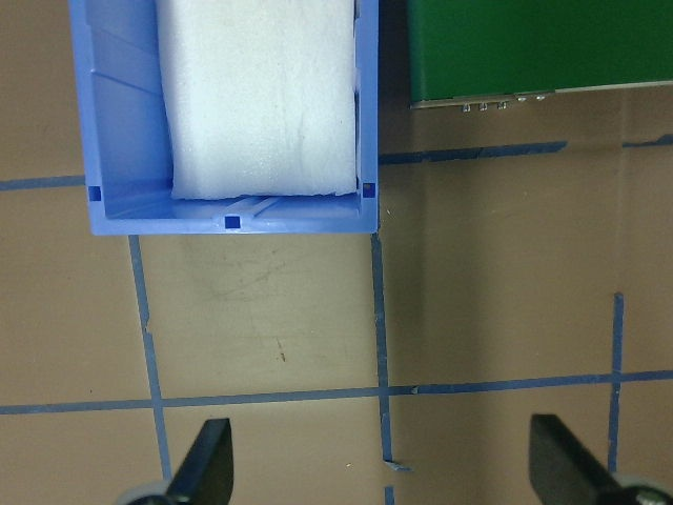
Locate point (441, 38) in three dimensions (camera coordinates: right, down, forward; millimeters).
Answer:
(78, -167, 376)

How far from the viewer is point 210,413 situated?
52.1 cm

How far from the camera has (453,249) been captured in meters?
0.483

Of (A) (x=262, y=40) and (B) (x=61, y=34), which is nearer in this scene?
(A) (x=262, y=40)

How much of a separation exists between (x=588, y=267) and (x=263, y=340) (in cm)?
33.5

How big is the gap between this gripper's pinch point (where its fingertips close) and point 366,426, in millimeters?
382

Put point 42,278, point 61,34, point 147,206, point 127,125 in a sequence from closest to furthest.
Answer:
point 127,125 < point 147,206 < point 61,34 < point 42,278

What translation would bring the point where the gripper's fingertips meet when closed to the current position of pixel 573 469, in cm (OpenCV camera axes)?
(4.4, -0.6, -4.3)

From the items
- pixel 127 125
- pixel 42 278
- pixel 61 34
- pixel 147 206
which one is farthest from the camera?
pixel 42 278

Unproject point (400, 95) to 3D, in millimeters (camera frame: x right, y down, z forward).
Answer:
(57, -149, 456)

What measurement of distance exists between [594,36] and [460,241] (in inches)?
8.03

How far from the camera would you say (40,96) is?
18.19 inches

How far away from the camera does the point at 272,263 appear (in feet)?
1.604

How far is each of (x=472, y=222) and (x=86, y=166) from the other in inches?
13.27

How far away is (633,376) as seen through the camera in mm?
505

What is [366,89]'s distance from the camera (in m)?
0.323

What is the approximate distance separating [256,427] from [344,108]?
1.119 feet

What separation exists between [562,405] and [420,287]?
7.83 inches

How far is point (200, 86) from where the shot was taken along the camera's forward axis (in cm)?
42.3

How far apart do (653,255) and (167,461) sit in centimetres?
54.9

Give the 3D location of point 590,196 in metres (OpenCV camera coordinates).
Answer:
(0.242, -0.056, 0.471)

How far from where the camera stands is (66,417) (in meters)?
0.525

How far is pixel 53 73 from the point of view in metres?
0.458

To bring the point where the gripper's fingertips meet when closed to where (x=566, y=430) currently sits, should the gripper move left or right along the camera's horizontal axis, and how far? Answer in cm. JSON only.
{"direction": "right", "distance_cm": 4.9}

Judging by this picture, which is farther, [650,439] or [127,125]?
[650,439]

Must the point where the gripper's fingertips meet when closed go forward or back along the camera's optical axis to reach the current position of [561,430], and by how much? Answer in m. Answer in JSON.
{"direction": "back", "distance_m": 0.028}

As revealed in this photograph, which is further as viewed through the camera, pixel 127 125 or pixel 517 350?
pixel 517 350
